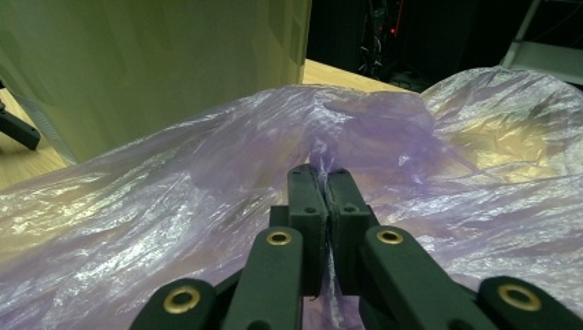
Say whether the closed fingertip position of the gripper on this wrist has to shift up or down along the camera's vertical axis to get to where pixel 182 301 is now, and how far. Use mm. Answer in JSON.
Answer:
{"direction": "down", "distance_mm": 19}

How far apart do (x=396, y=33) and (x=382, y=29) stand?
0.455ft

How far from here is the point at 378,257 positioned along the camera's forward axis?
62 millimetres

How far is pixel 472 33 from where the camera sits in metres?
1.441

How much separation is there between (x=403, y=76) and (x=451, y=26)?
537 millimetres

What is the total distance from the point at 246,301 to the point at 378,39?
200.7cm

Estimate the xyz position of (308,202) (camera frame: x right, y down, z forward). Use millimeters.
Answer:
(5, 11, 84)

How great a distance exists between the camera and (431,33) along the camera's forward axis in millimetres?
1668

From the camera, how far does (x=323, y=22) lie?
1.564 m

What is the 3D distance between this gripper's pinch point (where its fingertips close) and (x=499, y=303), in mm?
69

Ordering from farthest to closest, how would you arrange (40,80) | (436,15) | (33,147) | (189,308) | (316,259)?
(436,15), (33,147), (40,80), (316,259), (189,308)

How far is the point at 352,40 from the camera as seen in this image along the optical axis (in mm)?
1576

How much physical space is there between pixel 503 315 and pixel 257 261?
4.4 cm

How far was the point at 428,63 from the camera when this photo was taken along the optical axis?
5.727ft

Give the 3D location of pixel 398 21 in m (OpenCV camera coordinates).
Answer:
(0.669, -0.897, 1.857)

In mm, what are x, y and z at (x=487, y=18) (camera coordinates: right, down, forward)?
(958, -714, 1445)

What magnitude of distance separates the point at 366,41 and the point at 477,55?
1.960 feet

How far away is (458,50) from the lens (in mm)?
1496

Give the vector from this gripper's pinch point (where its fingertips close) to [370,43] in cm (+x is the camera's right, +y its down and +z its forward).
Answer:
(46.6, -73.1, 166.4)

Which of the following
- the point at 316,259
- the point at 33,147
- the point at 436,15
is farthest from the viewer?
the point at 436,15

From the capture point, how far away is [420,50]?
178.5 cm

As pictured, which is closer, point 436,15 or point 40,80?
point 40,80

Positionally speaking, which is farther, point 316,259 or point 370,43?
point 370,43

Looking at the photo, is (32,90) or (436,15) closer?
(32,90)

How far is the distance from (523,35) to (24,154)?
1.911 metres

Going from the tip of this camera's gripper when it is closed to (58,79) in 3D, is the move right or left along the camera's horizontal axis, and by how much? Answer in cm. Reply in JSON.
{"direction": "left", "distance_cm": 12.5}

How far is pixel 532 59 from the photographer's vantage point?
4.873 feet
